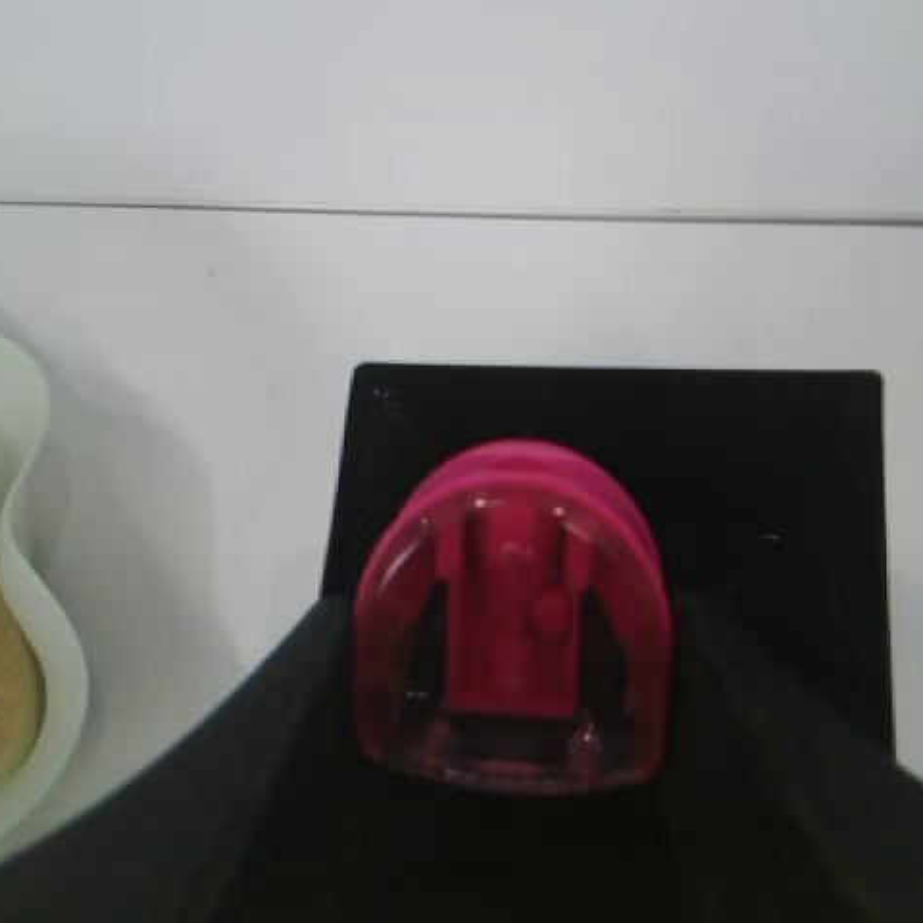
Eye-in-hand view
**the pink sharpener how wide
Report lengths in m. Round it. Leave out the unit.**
0.04

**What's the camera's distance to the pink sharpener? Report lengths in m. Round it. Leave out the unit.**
0.11

